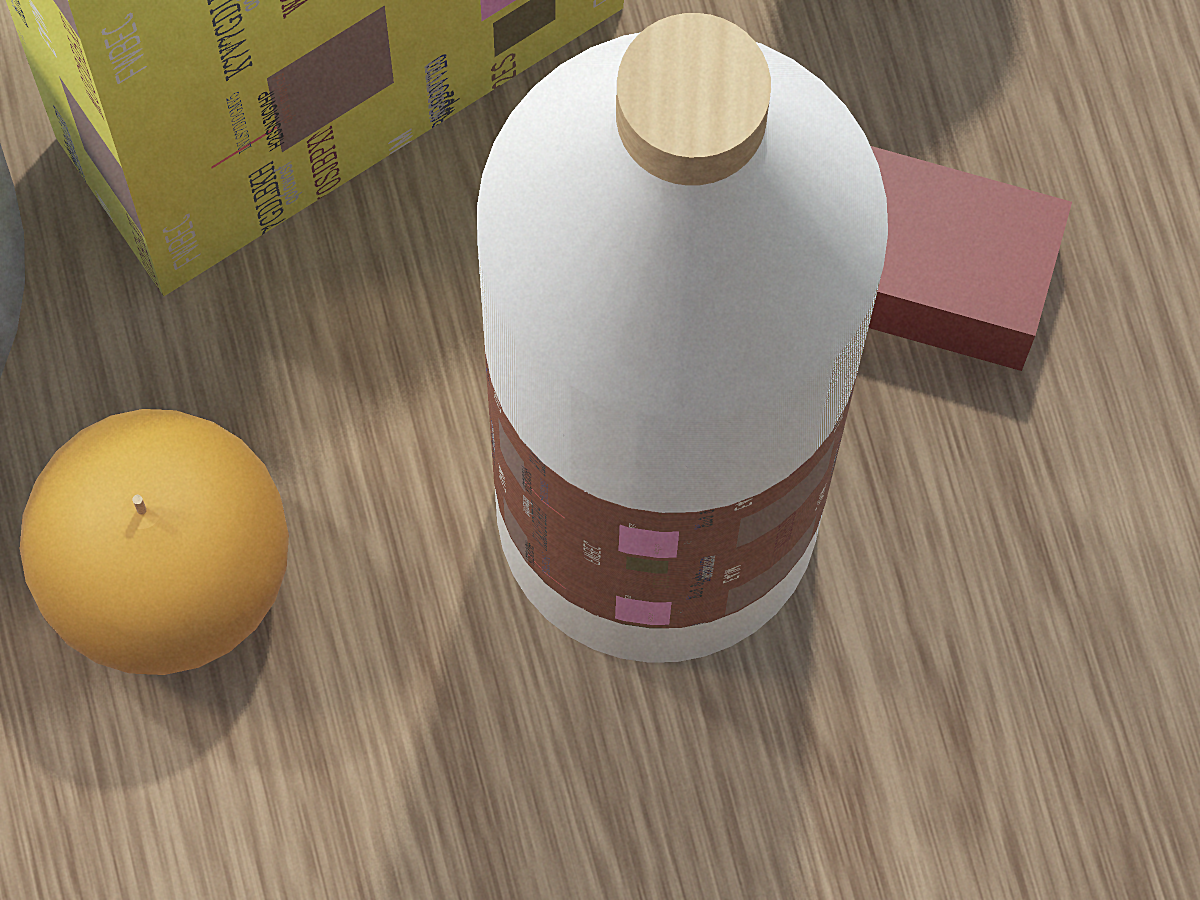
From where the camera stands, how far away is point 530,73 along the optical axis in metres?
1.07

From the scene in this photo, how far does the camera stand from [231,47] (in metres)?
0.93

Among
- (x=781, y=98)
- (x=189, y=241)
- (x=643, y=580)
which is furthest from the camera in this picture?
(x=189, y=241)

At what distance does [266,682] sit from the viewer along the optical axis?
3.361ft

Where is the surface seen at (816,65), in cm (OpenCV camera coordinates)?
(6.1, -10.8, 107.5)

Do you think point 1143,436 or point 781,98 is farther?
point 1143,436

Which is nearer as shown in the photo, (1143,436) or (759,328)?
(759,328)

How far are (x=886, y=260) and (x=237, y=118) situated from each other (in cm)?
18.0

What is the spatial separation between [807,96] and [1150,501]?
0.28 meters

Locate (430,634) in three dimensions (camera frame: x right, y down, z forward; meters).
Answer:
(-0.046, 0.050, 1.028)

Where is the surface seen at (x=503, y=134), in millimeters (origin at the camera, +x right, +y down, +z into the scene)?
(-21, -68, 817)

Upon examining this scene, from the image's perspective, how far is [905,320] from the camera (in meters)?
1.04

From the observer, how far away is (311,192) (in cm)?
105.3

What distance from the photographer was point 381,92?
1020 millimetres

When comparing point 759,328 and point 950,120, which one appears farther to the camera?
point 950,120

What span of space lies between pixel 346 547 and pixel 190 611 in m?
0.07

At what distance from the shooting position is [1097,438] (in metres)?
1.04

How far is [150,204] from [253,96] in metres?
0.04

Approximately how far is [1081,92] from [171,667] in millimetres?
304

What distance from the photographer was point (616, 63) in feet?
2.60

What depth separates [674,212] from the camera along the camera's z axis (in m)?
0.76

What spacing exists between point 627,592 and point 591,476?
0.10 meters

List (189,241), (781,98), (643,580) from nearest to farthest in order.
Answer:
(781,98), (643,580), (189,241)
